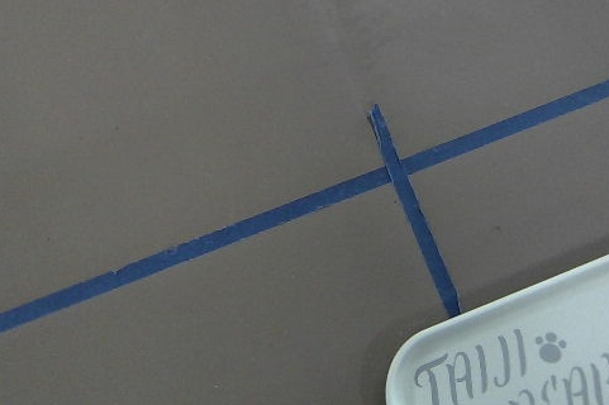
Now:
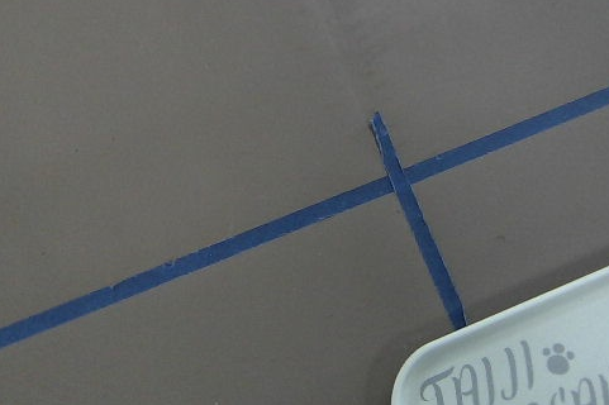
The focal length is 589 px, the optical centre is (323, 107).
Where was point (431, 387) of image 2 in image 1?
[425, 374]
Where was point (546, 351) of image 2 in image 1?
[539, 339]
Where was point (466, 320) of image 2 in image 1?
[461, 308]
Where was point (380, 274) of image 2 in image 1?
[377, 262]
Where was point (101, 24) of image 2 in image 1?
[106, 16]
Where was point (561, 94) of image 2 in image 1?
[559, 87]
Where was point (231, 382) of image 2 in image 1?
[230, 366]
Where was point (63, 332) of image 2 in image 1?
[68, 315]
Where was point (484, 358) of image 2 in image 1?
[477, 346]
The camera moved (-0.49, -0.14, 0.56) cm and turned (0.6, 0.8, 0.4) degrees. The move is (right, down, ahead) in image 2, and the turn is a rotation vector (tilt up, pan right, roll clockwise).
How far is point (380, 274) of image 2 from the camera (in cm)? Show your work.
Same point in image 1: (377, 262)
Lens distortion: small
Corrected for the turn = (377, 262) rotated by (-0.6, -0.8, -0.4) degrees = (370, 268)
Shift in x = 370 - 380 = -10 px
Pixels from centre = 370 - 323 = 47 px
Depth = (focal length * move right - pixels from centre * move ahead) / shift = (589 * (-0.49) - 47 * 0.56) / (-10) = (-288.61 - 26.32) / (-10) = -314.93 / (-10) = 31.5 cm
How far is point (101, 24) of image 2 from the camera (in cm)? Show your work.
Same point in image 1: (106, 16)
Lens distortion: small
Corrected for the turn = (106, 16) rotated by (-0.6, -0.8, -0.4) degrees = (96, 23)
Shift in x = 96 - 101 = -5 px, too small to triangulate
Estimated depth ≈ 35.4 cm
